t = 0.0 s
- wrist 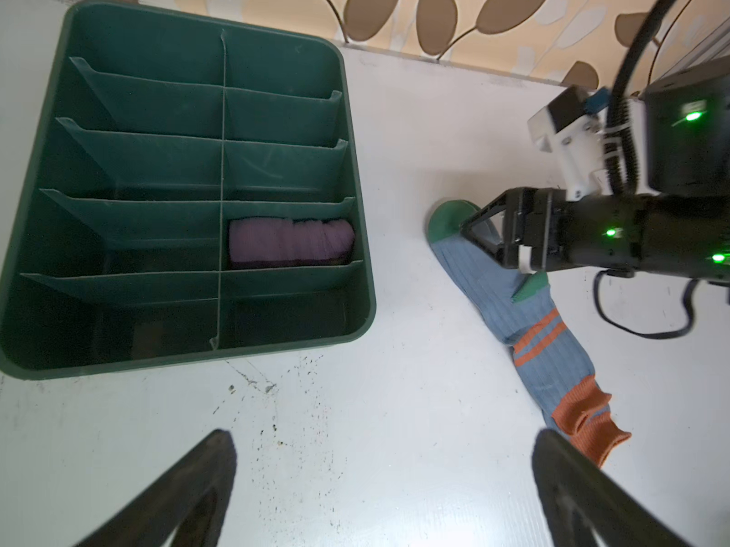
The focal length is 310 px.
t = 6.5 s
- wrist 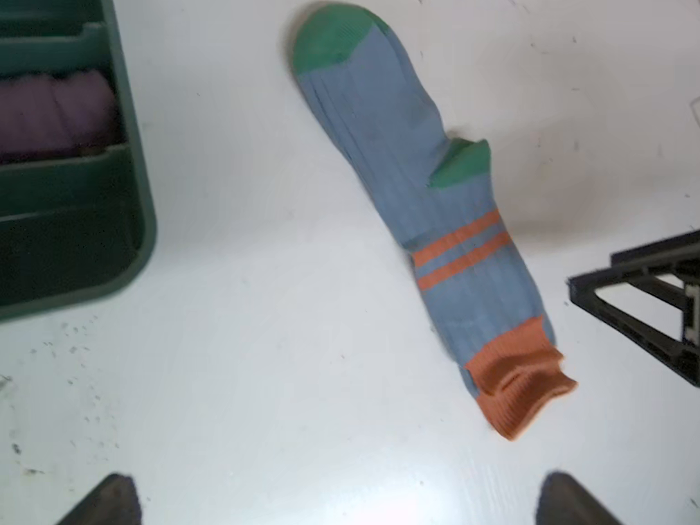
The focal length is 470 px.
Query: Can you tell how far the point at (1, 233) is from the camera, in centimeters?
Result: 25.1
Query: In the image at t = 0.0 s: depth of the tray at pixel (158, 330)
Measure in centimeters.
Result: 28.5
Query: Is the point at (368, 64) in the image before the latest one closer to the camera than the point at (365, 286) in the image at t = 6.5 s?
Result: no
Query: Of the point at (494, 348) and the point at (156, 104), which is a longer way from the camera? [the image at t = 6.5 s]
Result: point at (494, 348)
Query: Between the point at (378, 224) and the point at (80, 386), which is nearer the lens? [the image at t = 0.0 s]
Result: point at (80, 386)
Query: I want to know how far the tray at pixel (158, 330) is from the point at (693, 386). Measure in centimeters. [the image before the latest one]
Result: 65.8
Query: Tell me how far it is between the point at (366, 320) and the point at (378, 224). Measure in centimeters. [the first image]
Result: 16.0
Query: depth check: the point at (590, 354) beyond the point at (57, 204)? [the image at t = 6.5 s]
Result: yes
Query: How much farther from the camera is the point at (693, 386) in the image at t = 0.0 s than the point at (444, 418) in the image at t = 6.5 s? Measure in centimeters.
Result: 5.6
